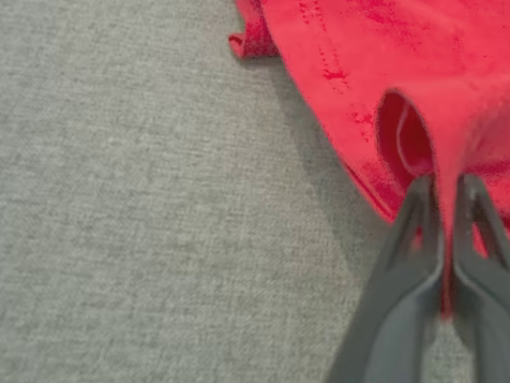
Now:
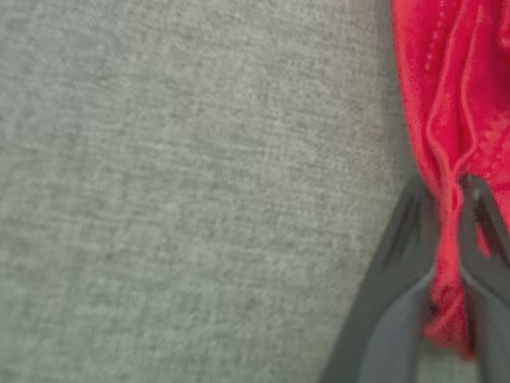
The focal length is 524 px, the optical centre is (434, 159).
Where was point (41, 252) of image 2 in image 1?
out of view
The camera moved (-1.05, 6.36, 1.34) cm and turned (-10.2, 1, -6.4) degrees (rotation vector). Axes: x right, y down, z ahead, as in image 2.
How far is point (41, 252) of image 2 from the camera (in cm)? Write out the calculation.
Match in image 1: out of view, so can't triangulate
Estimated depth ≈ 7.8 cm
